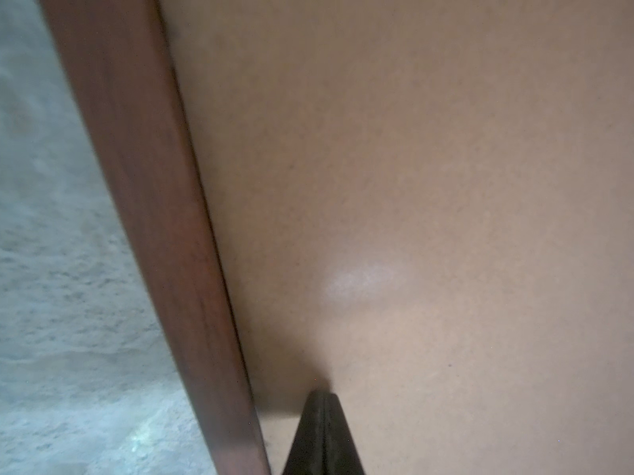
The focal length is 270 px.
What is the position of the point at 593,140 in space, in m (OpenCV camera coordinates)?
(0.081, -0.026, 0.078)

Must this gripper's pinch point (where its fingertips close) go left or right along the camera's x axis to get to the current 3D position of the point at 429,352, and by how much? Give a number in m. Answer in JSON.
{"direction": "right", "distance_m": 0.042}

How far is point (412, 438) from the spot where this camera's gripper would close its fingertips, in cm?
5.5

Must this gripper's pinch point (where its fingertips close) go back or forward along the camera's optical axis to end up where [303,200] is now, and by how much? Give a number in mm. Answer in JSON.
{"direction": "back", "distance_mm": 22}

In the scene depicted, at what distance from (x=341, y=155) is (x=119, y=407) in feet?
0.336

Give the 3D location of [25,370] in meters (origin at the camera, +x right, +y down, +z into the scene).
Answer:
(-0.083, 0.035, 0.074)

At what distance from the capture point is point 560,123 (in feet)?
0.242

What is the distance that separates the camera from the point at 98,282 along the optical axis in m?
0.070

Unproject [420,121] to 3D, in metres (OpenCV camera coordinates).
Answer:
(0.026, -0.027, 0.067)

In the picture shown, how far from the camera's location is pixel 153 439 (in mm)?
93

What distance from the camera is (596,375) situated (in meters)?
0.120

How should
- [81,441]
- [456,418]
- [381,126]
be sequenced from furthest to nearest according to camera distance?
[456,418] → [81,441] → [381,126]

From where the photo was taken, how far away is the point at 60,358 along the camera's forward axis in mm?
75

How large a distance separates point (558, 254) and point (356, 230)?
0.074 meters

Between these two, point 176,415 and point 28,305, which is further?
point 176,415

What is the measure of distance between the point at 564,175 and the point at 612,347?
3.67 inches

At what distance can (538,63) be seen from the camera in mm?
67

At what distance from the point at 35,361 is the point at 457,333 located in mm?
133

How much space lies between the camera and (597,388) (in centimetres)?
12.4

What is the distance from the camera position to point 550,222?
8.5 centimetres

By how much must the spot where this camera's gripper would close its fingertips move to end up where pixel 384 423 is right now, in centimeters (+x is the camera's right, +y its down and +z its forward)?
(2.8, 1.7, 1.5)

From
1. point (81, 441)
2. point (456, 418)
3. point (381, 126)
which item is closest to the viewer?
point (381, 126)

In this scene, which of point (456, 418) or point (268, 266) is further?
point (456, 418)

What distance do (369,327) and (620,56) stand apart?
9.6cm

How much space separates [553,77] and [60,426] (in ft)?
0.567

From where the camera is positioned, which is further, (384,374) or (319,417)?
(384,374)

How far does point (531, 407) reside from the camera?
11.9 cm
